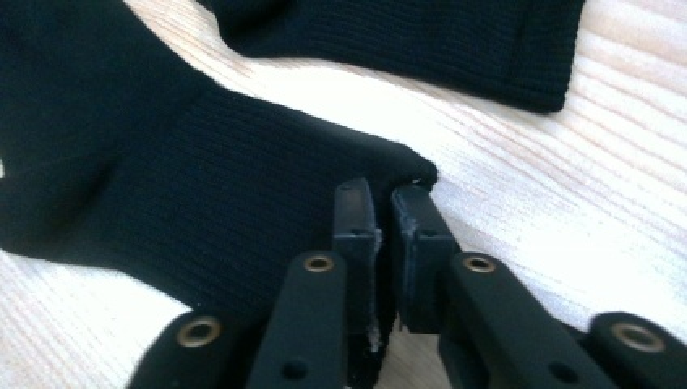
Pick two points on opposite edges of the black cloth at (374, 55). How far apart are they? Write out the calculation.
Actual span: about 12.2 cm
Opposite edges: (248, 55), (572, 55)
Apparent span = 572 - 248 = 324 px
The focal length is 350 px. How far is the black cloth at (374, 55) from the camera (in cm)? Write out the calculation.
Depth = focal length * actual span / apparent span = 350 * 12.2 / 324 = 13.2 cm
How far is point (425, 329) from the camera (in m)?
0.079
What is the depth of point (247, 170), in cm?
10.5
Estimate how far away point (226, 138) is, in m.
0.112
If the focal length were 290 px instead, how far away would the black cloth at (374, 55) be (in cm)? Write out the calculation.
Depth = focal length * actual span / apparent span = 290 * 12.2 / 324 = 10.9 cm
